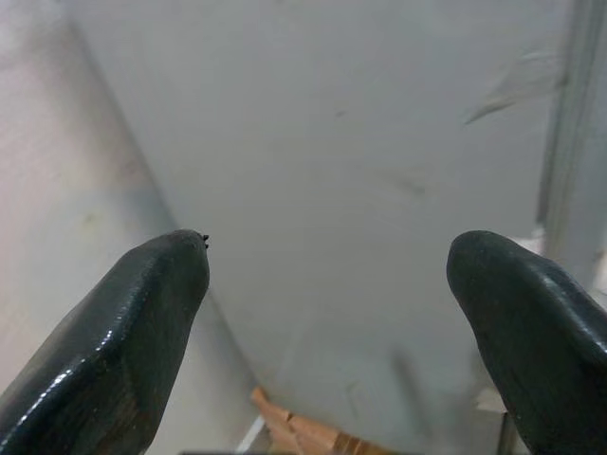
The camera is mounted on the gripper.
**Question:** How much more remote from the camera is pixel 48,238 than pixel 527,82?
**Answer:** About 0.223 m.

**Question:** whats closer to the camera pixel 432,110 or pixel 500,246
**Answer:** Pixel 500,246.

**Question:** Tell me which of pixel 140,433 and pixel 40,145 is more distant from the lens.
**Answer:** Pixel 40,145.

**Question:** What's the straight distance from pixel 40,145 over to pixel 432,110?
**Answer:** About 0.413 m.

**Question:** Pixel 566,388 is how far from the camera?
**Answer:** About 0.062 m.

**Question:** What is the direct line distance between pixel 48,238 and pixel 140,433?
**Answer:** About 0.464 m.

